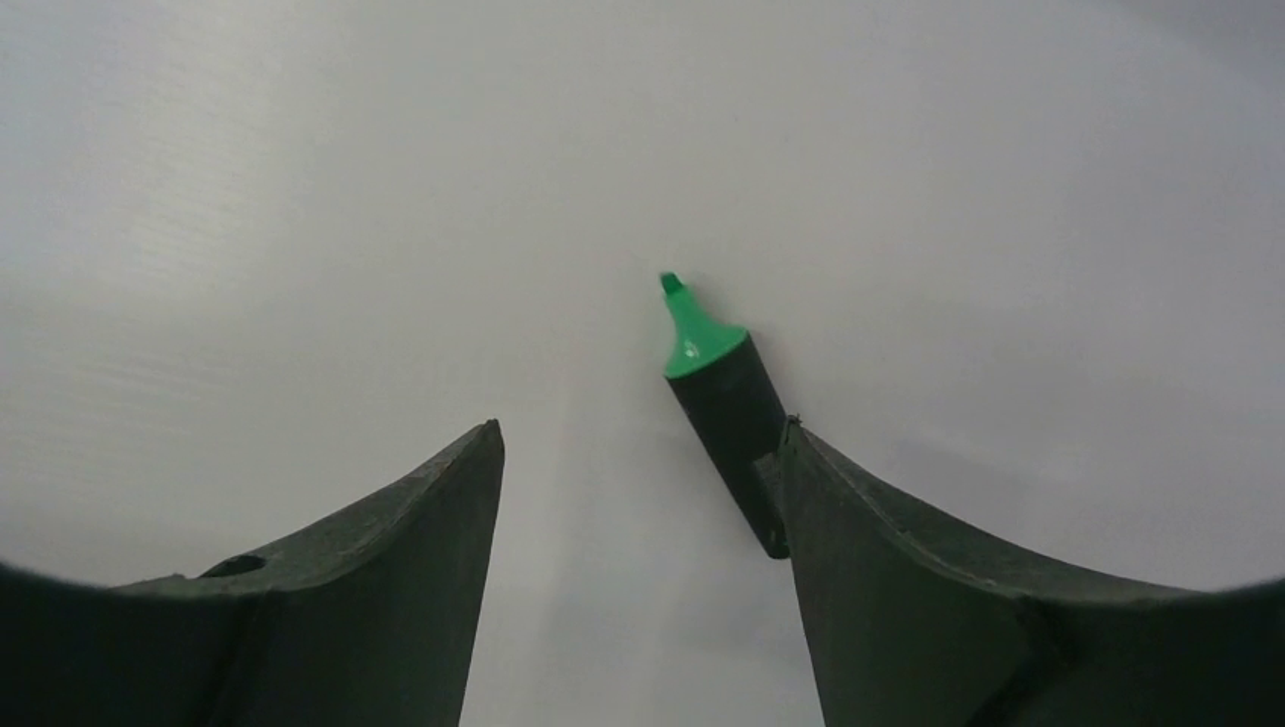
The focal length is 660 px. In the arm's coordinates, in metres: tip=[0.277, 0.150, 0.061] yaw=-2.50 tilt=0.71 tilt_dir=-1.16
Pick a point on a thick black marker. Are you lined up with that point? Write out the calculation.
Thick black marker: pixel (731, 417)
Where the gripper would land if it went straight down: (609, 385)
Offset right in the image ~ 0.032 m
Offset up in the image ~ -0.007 m
Image right, in the arm's axes = (cos(yaw), sin(yaw)) = (cos(-2.50), sin(-2.50)) = (-0.801, -0.598)
Image up, in the arm's axes = (-sin(yaw), cos(yaw)) = (0.598, -0.801)
Move = offset right * image right + offset up * image up = 0.032 * (-0.801, -0.598) + (-0.007) * (0.598, -0.801) = (-0.030, -0.014) m
New position = tip + move = (0.277, 0.150) + (-0.030, -0.014) = (0.247, 0.136) m
Length of the move = sqrt((-0.030)**2 + (-0.014)**2) = 0.033 m
Lined up (within 0.02 m)? 0.033 >= 0.02, so no
